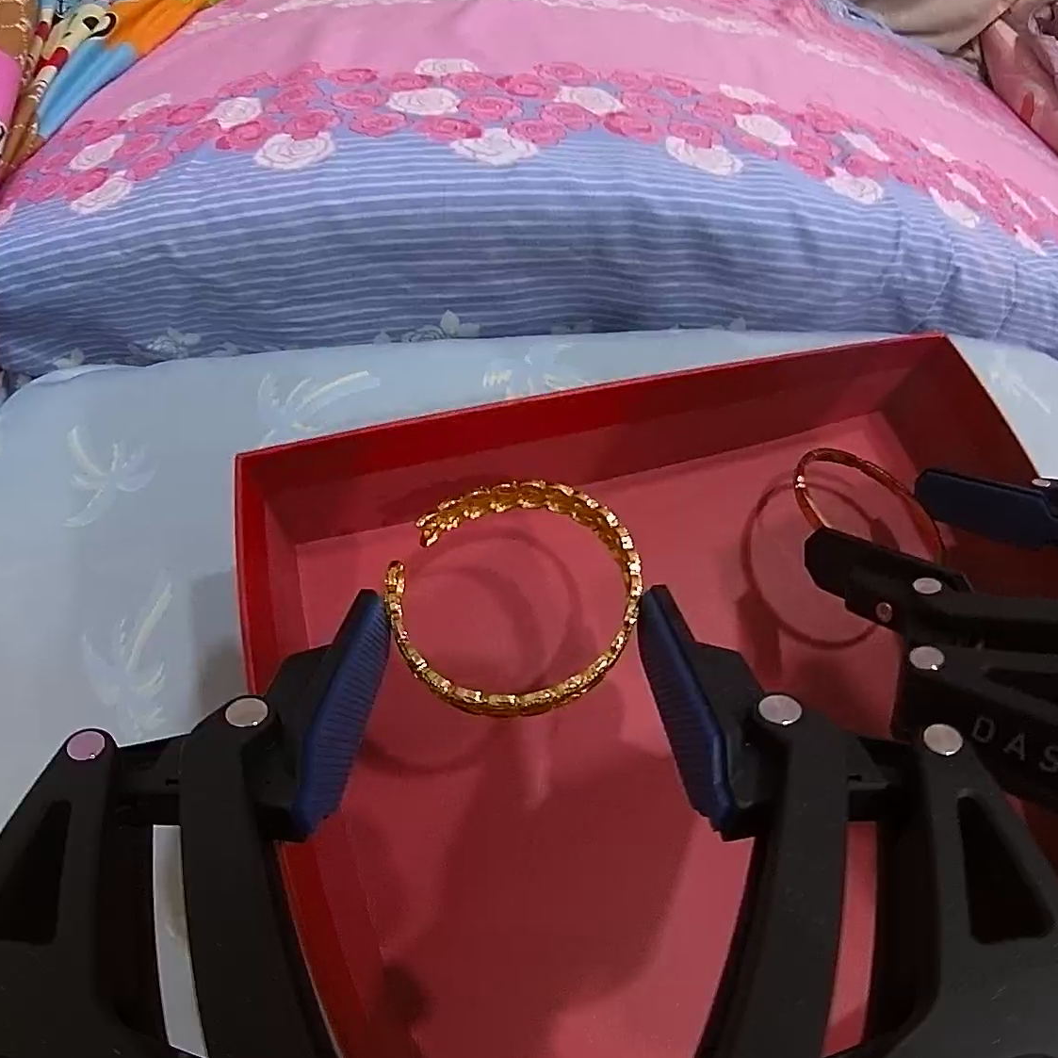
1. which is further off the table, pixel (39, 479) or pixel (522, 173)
pixel (522, 173)
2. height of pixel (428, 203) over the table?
0.030 metres
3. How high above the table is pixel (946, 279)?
0.016 metres
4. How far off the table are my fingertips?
0.032 metres
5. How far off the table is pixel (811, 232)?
0.026 metres
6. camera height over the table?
0.159 metres
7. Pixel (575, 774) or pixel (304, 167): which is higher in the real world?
pixel (304, 167)
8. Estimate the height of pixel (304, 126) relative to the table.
0.043 metres
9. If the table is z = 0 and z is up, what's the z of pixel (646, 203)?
0.031 metres
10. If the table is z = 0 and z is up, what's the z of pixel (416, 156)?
0.039 metres
